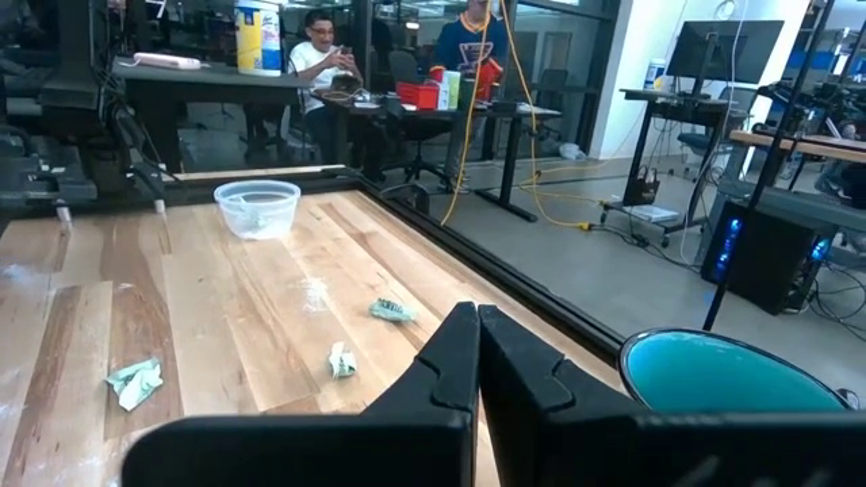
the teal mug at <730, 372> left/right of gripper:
Right
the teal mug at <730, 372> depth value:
242 mm
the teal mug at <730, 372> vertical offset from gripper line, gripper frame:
97 mm down
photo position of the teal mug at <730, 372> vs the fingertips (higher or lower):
Lower
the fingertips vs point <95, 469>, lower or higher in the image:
Higher
